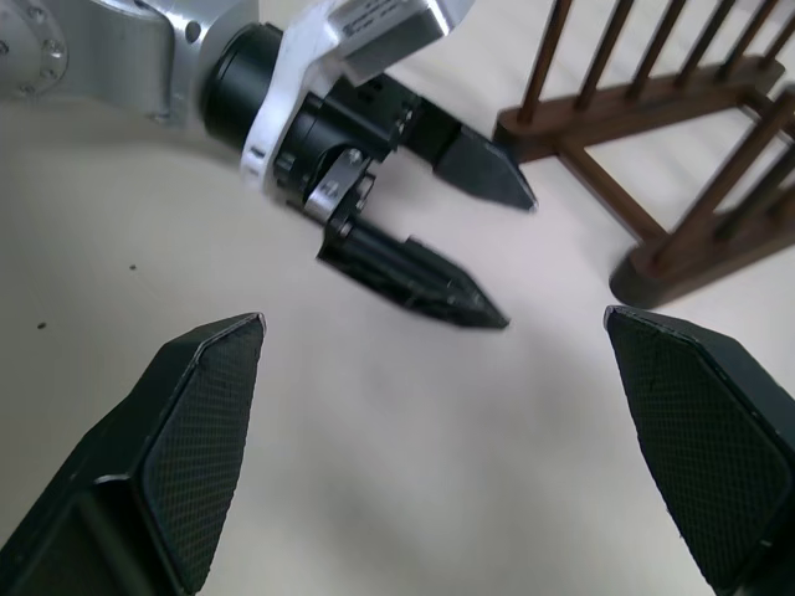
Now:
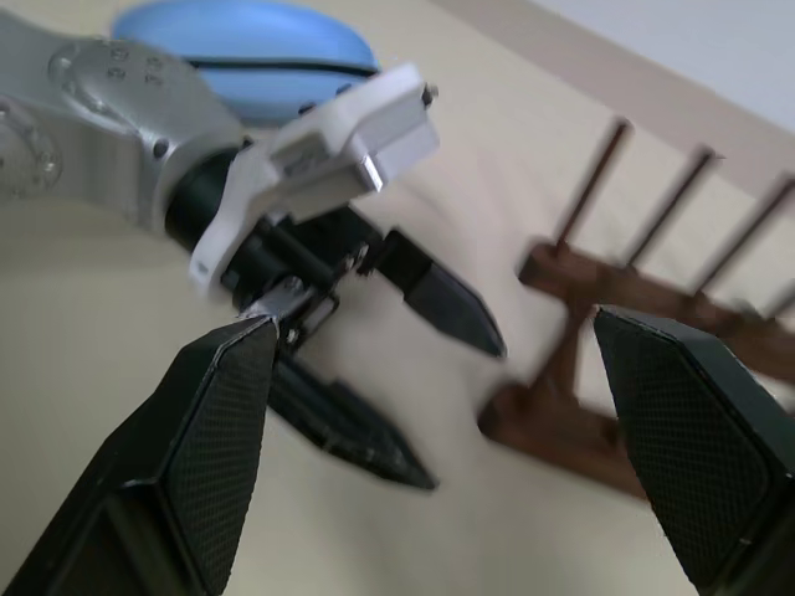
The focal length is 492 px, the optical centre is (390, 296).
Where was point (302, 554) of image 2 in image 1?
[267, 227]
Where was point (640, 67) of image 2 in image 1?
out of view
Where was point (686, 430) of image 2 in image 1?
on the gripper
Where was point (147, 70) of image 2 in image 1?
out of view
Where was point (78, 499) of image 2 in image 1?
on the gripper
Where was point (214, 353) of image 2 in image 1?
on the gripper
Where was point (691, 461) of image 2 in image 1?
on the gripper
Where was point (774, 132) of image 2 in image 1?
out of view
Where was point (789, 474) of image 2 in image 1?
on the gripper
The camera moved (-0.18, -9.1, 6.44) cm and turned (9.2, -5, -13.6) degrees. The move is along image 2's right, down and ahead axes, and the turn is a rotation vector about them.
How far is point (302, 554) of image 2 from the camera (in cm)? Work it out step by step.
Match in image 1: (267, 227)
Lens distortion: small
Without the rotation = (267, 227) rotated by (-9.2, 5, 13.6) degrees = (323, 285)
Parallax in y = 285 - 554 = -269 px
Pixels from centre = 285 - 296 = -11 px
Depth = (focal length * move down - pixels from centre * move ahead) / parallax = (492 * (-9.1) - (-11) * 6.44) / (-269) = (-4477.2 - (-70.84)) / (-269) = -4406.36 / (-269) = 16.4 cm
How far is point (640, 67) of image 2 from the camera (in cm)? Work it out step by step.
Match in image 1: out of view, so can't triangulate
Depth by eye ~ 57.0 cm
